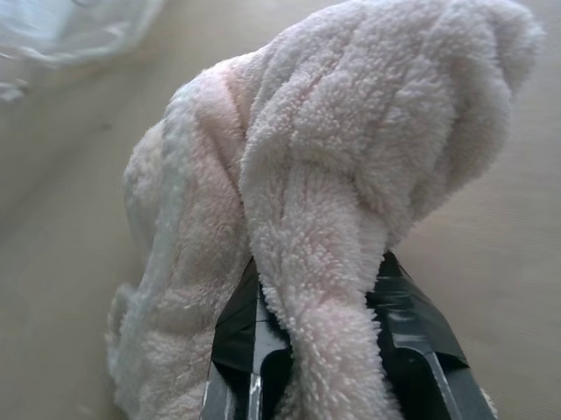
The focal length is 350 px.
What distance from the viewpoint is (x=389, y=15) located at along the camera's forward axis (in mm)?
65

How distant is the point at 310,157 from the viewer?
6.6 centimetres

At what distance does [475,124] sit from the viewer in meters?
0.062

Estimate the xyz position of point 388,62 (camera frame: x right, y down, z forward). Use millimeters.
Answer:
(21, -27, 63)

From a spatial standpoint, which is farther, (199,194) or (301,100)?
(199,194)

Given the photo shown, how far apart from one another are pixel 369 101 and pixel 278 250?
0.105ft

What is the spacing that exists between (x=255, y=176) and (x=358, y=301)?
3.1cm

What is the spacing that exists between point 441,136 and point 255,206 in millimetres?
38

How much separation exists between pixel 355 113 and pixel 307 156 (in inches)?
0.46

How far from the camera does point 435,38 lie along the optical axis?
61 millimetres

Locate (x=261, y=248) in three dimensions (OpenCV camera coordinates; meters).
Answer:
(-0.003, 0.008, 0.067)

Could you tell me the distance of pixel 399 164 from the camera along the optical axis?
65 mm

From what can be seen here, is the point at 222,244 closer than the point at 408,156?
No

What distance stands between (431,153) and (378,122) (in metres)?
0.012

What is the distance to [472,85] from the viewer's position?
6.0cm

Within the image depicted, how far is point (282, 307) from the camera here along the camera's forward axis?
0.061 meters

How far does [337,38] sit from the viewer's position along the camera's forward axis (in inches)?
2.72

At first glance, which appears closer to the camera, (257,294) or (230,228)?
(257,294)

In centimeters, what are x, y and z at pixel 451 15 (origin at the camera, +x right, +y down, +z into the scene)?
(3.1, -3.5, 6.0)

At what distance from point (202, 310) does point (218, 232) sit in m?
0.020

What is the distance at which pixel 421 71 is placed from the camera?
6.1cm
